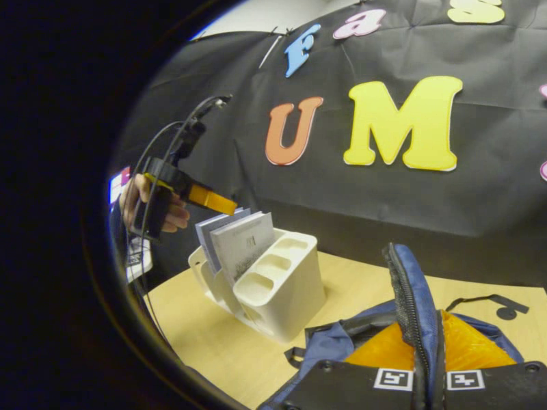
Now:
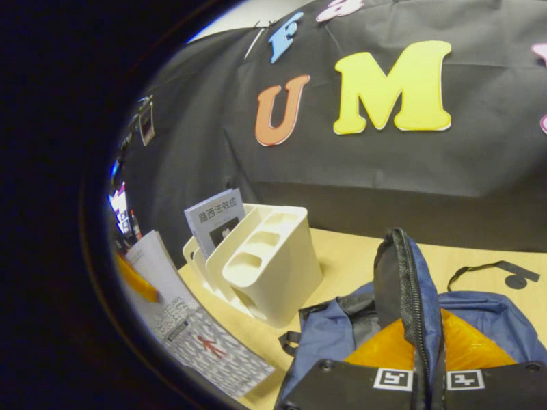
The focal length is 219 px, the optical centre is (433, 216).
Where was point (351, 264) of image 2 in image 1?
[353, 289]
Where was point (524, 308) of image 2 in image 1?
[512, 337]
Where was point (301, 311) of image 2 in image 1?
[306, 330]
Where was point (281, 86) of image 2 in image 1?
[294, 105]
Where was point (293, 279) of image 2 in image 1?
[300, 299]
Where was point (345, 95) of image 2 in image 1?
[357, 125]
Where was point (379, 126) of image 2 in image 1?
[387, 160]
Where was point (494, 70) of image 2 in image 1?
[501, 111]
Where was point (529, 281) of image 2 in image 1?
[519, 313]
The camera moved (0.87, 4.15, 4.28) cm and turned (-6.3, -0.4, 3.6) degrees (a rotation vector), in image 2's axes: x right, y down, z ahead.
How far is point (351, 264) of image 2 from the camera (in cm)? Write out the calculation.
Same point in image 1: (353, 289)
Lens distortion: too large to triangulate
Depth by eye ≈ 54.6 cm
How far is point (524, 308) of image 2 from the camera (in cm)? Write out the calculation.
Same point in image 1: (512, 337)
Lens distortion: too large to triangulate
Depth by eye ≈ 39.9 cm
